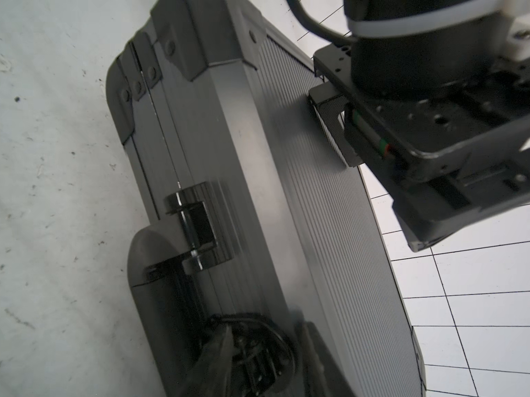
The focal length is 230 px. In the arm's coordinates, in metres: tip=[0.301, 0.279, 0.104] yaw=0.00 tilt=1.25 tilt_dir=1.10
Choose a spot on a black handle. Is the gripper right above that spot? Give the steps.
Black handle: at (159, 302)
Where the gripper would land: (280, 338)
Error right in the picture ≈ -0.025 m
Error up in the picture ≈ 0.014 m
Picture right, in the arm's axes = (cos(yaw), sin(yaw)) = (cos(0.00), sin(0.00)) = (1.000, 0.000)
Picture up, in the arm's axes = (-sin(yaw), cos(yaw)) = (0.000, 1.000)
Move = error right × picture right + error up × picture up = -0.025 × (1.000, 0.000) + 0.014 × (0.000, 1.000) = (-0.025, 0.014) m
New position = tip + move = (0.301, 0.279) + (-0.025, 0.014) = (0.276, 0.293) m
Distance to move = √((-0.025)² + 0.014²) = 0.029 m
Lined up (within 0.02 m)? 0.029 ≥ 0.02, so no
